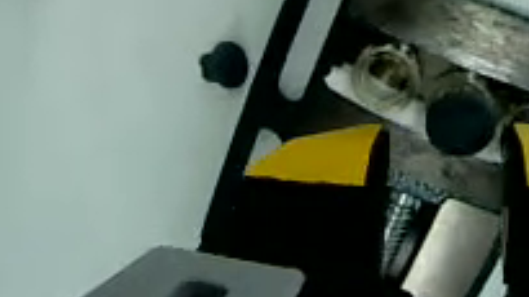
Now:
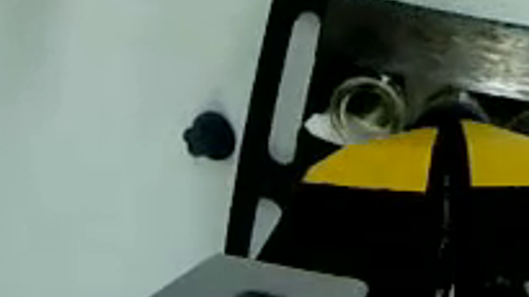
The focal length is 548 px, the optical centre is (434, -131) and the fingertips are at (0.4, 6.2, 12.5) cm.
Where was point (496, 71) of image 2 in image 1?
[507, 59]
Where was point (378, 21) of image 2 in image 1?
out of view
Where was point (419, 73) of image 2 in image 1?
[436, 49]
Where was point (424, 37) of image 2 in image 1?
[449, 16]
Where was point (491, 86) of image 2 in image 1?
[500, 72]
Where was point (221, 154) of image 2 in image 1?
[233, 83]
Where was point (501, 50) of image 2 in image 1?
[516, 41]
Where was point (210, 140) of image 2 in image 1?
[225, 69]
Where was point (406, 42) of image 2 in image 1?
[431, 18]
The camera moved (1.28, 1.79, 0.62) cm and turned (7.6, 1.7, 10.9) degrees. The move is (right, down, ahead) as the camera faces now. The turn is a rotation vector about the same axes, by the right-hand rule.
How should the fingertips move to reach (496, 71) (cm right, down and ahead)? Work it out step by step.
In image 1: (507, 59)
Lens distortion: large, but it mostly cancels out here
With the camera's turn undone = (507, 59) rotated by (-7.6, -1.7, -10.9) degrees = (538, 126)
Parallax in y = 126 - 71 = 55 px
Pixels from centre = 126 - (-131) = 257 px
Depth = (focal length * move down - pixels from centre * move ahead) / parallax = (548 * 1.79 - 257 * 0.62) / 55 = (980.92 - 159.34) / 55 = 821.58 / 55 = 14.9 cm
Right of the camera: about 1.8 cm
Down from the camera: about 5.8 cm
Offset = (right, down, depth) - fingertips = (1.8, 5.8, 14.9) - (0.4, 6.2, 12.5) = (1.4, -0.4, 2.4) cm
Would closing now pinch that exact spot? no
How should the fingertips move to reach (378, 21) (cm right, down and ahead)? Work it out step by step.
In image 1: out of view, so can't triangulate
Depth: about 14.9 cm
Right of the camera: about -1.6 cm
Down from the camera: about 4.3 cm
Offset = (right, down, depth) - fingertips = (-1.6, 4.3, 14.9) - (0.4, 6.2, 12.5) = (-2.0, -1.9, 2.4) cm
Would closing now pinch that exact spot? no
